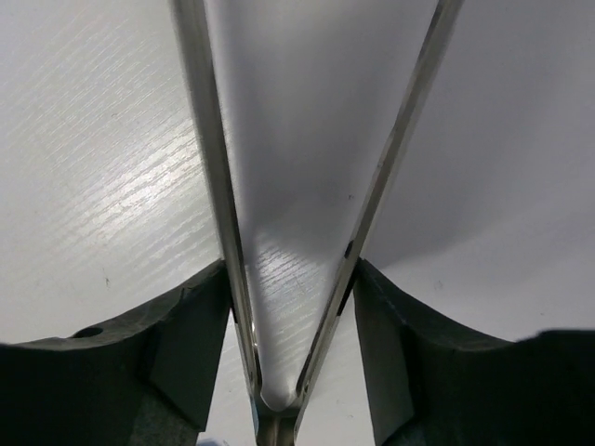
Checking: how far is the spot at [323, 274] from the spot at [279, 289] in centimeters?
~2.0 centimetres
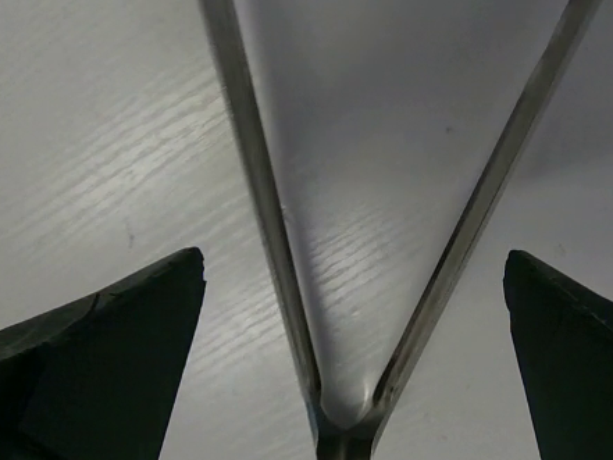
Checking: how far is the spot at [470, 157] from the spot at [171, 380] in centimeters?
~10.3 centimetres
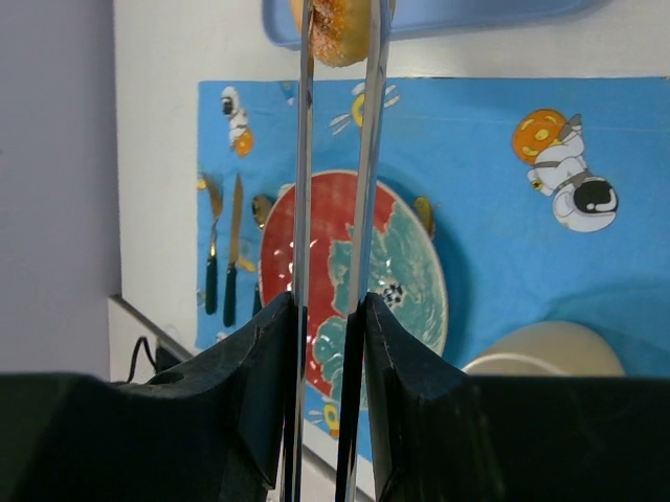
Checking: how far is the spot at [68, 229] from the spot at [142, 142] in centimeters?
~22.8 centimetres
